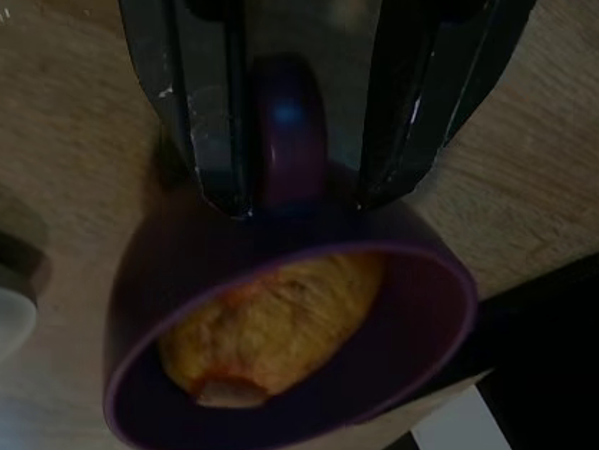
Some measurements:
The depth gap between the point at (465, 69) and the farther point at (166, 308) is 3.4cm.
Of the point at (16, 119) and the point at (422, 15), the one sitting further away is the point at (16, 119).
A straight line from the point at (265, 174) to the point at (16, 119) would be 9.6cm long.
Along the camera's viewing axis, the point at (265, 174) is 9.9cm out.
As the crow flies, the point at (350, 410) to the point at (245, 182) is 11.5cm.
